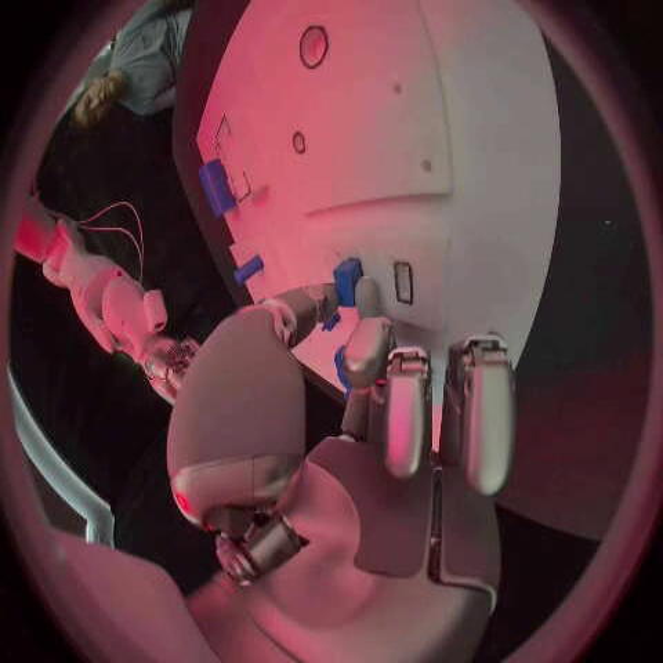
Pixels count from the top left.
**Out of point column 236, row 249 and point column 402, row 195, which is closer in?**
Point column 402, row 195

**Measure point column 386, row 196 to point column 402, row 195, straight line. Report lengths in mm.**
Around 10 millimetres

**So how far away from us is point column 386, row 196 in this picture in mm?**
Around 87 millimetres

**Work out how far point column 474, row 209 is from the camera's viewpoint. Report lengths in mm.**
Around 66 millimetres

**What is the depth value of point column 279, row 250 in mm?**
Around 188 millimetres

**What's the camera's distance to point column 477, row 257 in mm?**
Around 76 millimetres

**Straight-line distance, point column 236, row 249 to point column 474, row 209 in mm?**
Around 298 millimetres

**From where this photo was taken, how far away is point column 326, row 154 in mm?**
Around 94 millimetres

